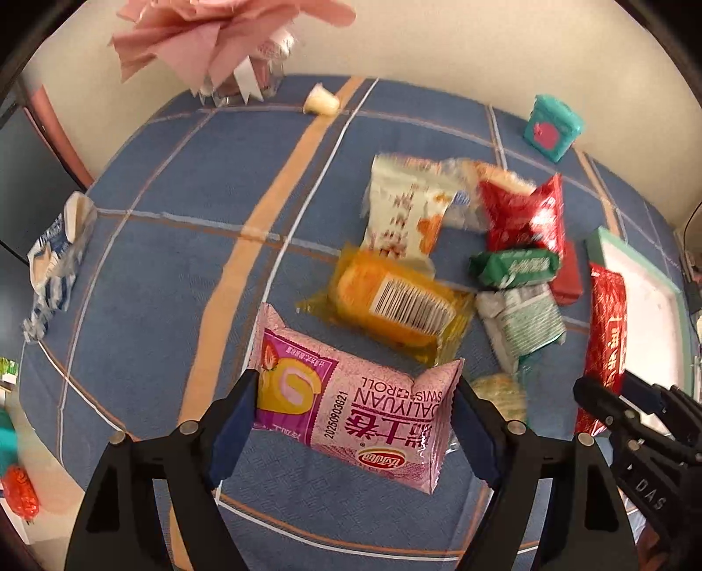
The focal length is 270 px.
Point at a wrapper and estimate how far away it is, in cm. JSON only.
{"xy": [395, 304], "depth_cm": 15.3}
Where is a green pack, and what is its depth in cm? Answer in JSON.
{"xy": [508, 268], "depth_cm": 16.8}
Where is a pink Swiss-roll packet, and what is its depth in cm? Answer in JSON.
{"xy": [384, 421], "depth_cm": 9.0}
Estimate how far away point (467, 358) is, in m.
0.183
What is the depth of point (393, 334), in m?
0.157
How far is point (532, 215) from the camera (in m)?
0.168
